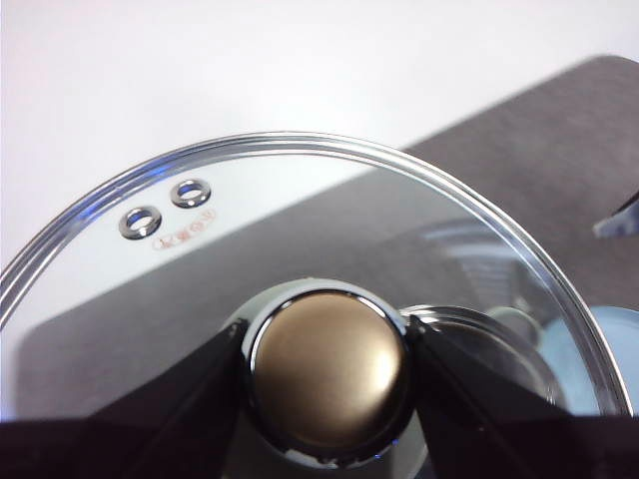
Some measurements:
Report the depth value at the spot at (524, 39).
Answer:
I'd estimate 0.955 metres.
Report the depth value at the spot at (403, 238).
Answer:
I'd estimate 0.190 metres.
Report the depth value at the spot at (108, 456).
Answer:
I'd estimate 0.061 metres.
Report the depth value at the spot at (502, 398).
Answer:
I'd estimate 0.085 metres.
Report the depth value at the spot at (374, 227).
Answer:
I'd estimate 0.191 metres.
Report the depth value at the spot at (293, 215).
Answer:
I'd estimate 0.190 metres.
